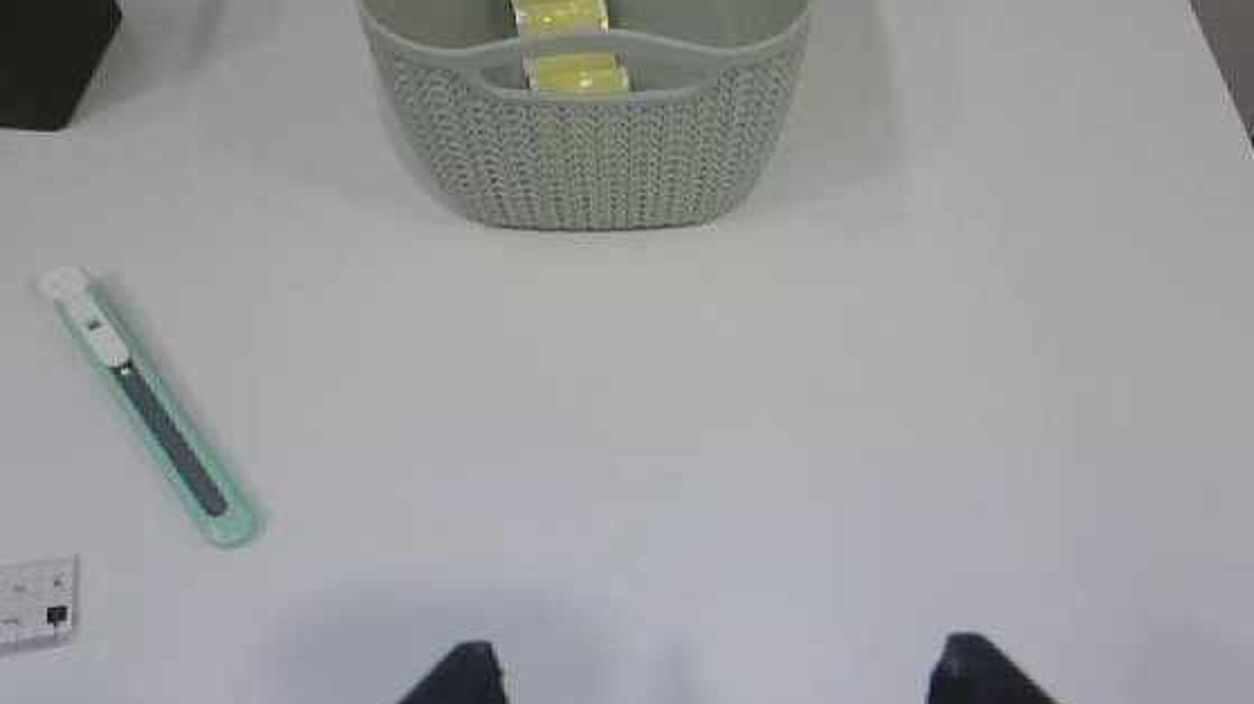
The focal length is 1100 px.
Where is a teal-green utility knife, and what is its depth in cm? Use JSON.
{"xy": [196, 471], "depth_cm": 34.7}
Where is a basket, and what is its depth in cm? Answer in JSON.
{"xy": [710, 16], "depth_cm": 49.5}
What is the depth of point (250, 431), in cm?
36.5
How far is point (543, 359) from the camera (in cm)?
38.8
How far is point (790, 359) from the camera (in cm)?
39.4
